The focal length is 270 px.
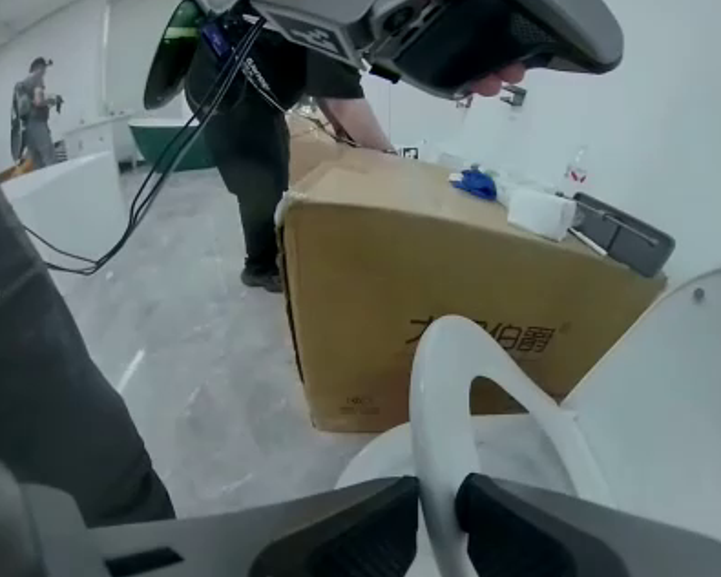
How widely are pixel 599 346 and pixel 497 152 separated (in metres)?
1.425

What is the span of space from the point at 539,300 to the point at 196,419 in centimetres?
99.7

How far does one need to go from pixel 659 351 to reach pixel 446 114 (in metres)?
3.153

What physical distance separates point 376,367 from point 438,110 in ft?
10.085

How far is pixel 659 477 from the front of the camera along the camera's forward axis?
0.156m

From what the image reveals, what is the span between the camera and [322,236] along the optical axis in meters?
0.436

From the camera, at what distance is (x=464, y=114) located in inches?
90.19

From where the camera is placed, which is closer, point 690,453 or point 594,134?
point 690,453

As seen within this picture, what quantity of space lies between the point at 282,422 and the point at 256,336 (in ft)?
1.277

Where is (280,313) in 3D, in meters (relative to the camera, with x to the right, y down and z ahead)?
(-0.336, 0.096, 1.195)

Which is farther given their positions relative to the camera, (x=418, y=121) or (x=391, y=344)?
(x=418, y=121)

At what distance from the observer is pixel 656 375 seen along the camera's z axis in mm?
210

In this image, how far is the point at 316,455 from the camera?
27.93 inches

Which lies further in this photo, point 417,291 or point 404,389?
point 404,389

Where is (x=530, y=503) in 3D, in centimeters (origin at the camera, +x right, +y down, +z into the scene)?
(4.9, 6.6, 5.7)

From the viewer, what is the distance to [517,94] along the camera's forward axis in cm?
128.3

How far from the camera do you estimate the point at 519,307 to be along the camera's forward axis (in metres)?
0.483

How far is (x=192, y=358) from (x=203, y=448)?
0.363 m

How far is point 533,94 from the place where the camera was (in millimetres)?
1147

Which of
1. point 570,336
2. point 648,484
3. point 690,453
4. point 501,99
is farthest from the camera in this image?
point 501,99

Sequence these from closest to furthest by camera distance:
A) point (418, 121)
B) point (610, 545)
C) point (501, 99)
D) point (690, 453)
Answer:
point (610, 545)
point (690, 453)
point (501, 99)
point (418, 121)

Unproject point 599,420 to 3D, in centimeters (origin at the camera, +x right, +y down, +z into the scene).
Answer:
(35.7, 19.5, 28.1)

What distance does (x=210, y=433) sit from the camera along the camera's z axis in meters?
0.751
